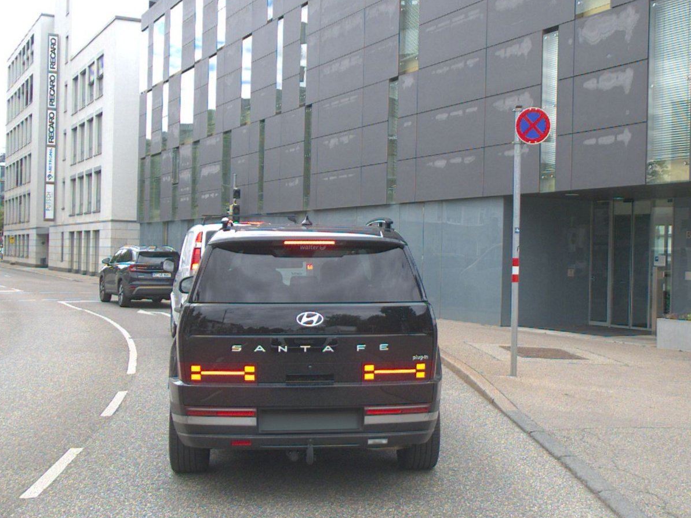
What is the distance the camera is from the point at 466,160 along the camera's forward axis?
21.7m

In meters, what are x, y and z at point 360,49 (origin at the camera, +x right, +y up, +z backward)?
(0.44, 5.72, -26.76)

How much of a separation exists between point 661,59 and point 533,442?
35.7ft

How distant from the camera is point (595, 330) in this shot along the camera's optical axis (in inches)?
787

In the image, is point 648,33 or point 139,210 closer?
point 648,33

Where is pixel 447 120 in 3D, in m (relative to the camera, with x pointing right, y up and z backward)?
(2.47, 3.18, -22.53)

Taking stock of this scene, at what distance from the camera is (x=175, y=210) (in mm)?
43633

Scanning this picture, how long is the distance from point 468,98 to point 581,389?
12.6 m

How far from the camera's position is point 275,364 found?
5802 millimetres

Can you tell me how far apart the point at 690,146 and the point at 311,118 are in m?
15.9

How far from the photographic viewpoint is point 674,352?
49.1 feet

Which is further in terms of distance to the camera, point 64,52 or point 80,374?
point 64,52

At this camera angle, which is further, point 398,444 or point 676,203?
point 676,203

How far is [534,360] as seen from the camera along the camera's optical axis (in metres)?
12.8

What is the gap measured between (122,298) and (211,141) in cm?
1382

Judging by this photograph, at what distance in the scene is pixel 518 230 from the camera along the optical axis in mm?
20820

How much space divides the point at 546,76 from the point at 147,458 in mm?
14376

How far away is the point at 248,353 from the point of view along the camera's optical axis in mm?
5746

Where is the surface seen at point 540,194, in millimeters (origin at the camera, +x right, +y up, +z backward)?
(4201, 1326, -20172)

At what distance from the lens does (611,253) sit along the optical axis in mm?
21150

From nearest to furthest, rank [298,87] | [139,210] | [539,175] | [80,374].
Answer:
[80,374] < [539,175] < [298,87] < [139,210]

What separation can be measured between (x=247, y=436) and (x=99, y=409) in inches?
164

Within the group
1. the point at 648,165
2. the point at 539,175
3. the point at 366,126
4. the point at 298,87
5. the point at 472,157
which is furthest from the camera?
the point at 298,87
